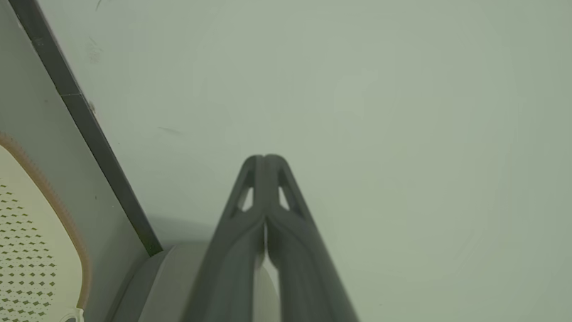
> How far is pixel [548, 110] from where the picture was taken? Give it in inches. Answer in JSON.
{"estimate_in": 20.9}
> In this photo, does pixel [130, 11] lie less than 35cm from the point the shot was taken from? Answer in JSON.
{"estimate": false}
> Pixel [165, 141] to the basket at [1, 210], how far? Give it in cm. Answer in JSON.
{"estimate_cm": 28.8}
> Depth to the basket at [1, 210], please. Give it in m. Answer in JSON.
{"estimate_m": 0.405}
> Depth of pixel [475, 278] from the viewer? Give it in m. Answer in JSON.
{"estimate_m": 0.841}
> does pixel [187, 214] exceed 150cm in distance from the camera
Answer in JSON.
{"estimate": false}
